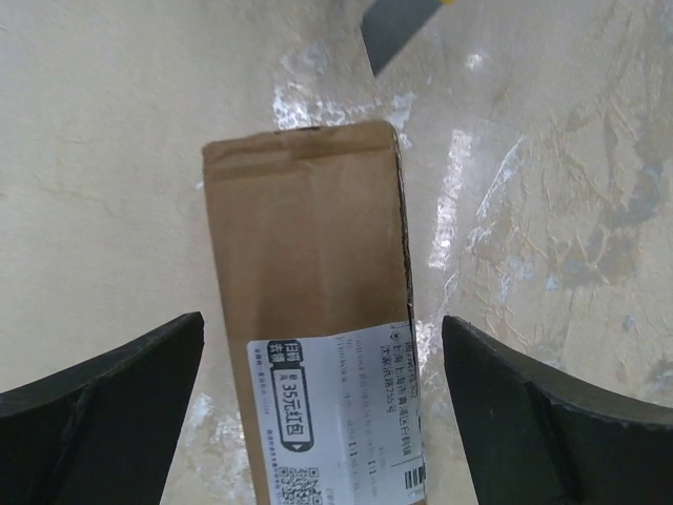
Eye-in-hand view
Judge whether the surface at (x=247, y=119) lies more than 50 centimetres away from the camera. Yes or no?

No

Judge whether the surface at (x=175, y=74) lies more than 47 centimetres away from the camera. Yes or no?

No

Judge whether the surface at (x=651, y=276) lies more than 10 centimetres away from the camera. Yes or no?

Yes

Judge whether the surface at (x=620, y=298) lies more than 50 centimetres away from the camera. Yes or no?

No

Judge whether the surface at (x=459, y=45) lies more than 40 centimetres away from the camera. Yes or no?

No

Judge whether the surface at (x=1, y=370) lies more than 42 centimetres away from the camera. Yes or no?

No

